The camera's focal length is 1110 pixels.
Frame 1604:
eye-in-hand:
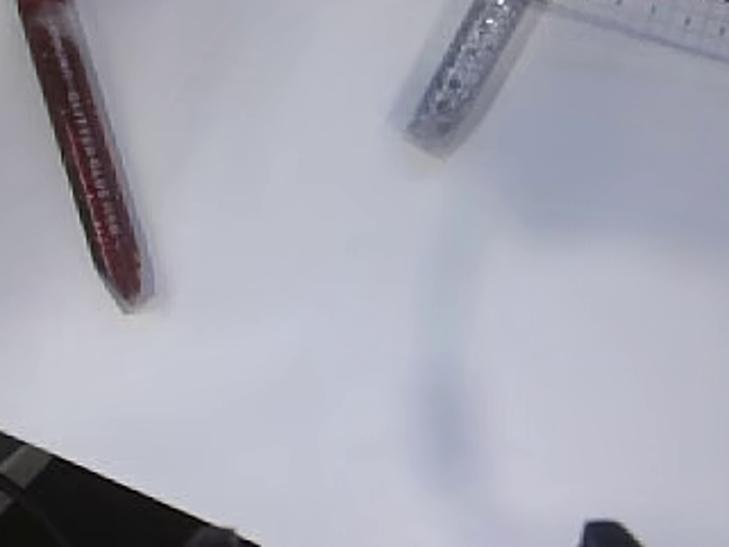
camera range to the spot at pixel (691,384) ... 326 mm
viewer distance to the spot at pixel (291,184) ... 351 mm
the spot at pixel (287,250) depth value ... 352 mm
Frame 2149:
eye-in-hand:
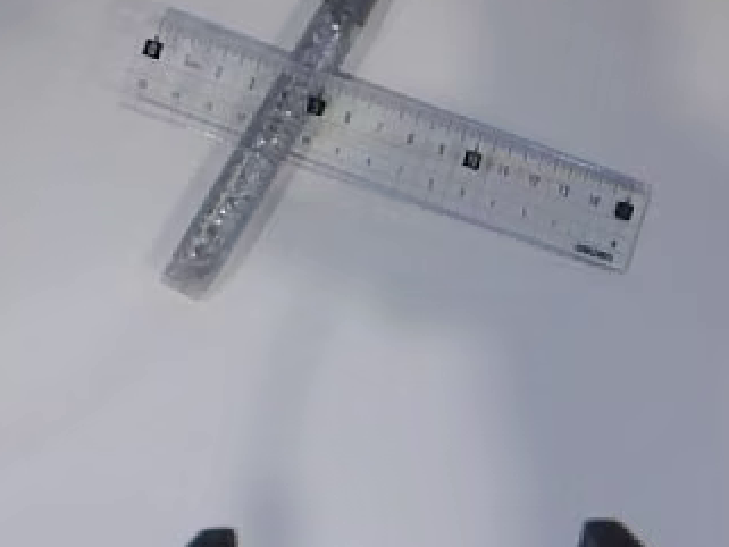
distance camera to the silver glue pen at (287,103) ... 347 mm
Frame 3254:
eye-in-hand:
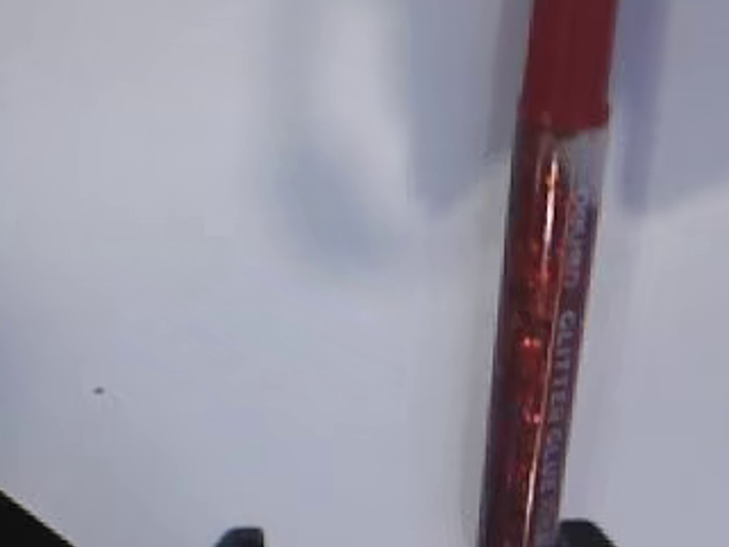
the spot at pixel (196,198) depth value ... 201 mm
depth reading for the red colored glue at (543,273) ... 179 mm
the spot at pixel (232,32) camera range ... 189 mm
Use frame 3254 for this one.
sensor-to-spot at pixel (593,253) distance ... 185 mm
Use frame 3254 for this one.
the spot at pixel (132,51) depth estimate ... 193 mm
